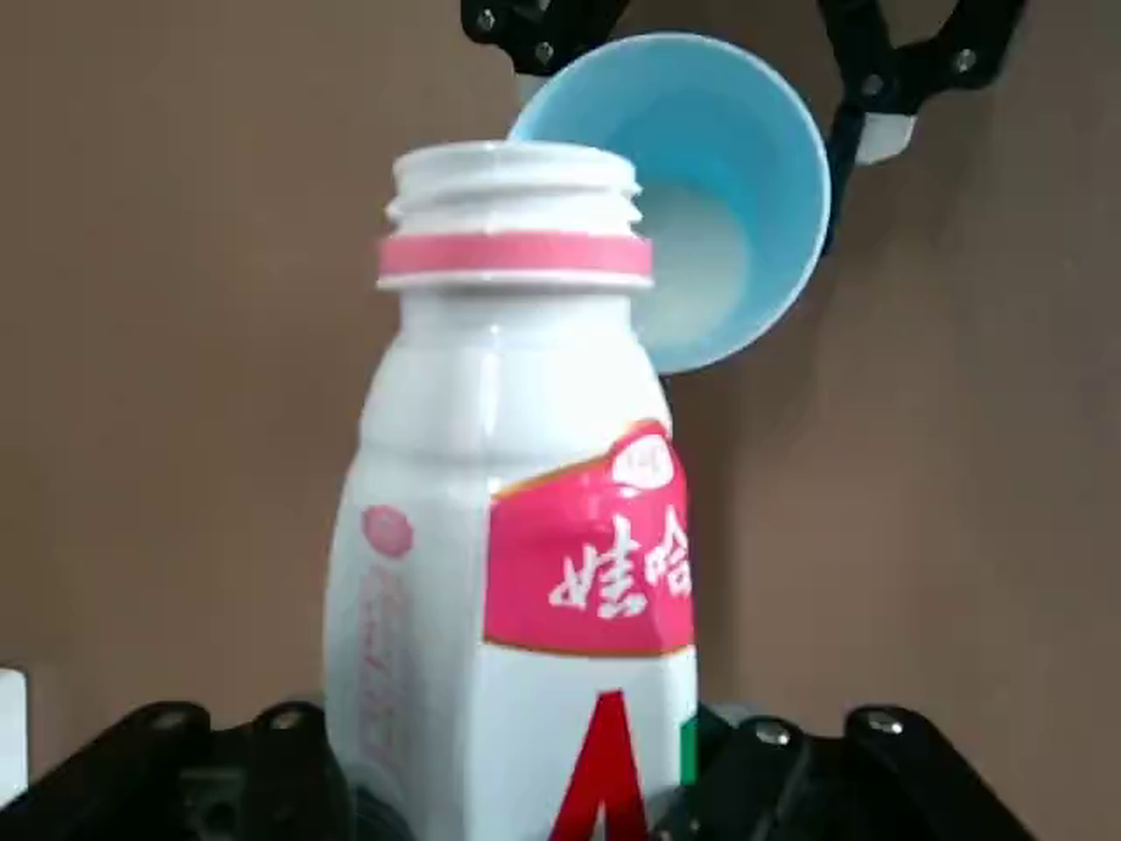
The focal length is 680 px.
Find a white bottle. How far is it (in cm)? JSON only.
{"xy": [512, 664], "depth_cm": 8.4}
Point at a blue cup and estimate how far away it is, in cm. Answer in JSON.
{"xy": [722, 141], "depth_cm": 16.7}
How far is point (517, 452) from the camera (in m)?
0.083
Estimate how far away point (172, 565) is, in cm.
26.6
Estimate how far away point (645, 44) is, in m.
0.148
